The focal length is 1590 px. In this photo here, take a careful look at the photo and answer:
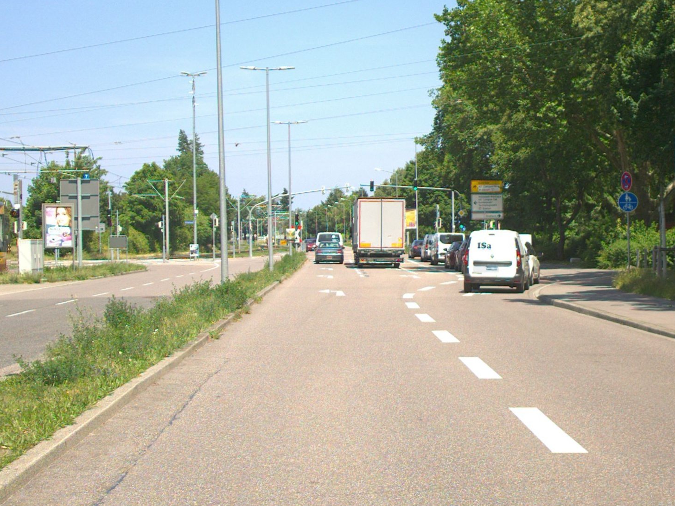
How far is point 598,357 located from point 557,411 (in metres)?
6.24

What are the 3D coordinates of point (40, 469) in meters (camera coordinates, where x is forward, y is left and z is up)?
(9.87, 1.85, -1.33)

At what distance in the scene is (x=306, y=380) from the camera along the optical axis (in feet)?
56.3

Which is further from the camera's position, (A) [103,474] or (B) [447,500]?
(A) [103,474]

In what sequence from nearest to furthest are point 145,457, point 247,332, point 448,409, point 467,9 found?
point 145,457 < point 448,409 < point 247,332 < point 467,9

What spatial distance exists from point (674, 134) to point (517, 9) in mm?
30697

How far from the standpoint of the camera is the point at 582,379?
17.6 m

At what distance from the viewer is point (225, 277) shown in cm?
3651

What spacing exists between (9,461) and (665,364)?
36.9 ft

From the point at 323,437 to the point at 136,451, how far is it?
1.64 m

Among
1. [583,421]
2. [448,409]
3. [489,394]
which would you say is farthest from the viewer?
[489,394]

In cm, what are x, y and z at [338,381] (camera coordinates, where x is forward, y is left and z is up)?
(1717, -1, -138)

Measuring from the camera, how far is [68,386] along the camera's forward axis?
15222mm

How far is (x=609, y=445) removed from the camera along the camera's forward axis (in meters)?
12.0

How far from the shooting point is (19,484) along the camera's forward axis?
930 centimetres

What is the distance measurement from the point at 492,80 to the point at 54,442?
6250 centimetres

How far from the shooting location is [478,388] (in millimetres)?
16339

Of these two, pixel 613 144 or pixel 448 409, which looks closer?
pixel 448 409

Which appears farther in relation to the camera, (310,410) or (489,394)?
(489,394)

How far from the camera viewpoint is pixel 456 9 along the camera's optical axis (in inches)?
2847

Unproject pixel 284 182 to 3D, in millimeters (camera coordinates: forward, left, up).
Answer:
(67505, 2234, 2962)

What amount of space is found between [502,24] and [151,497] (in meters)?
62.1

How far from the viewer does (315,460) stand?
1113 centimetres
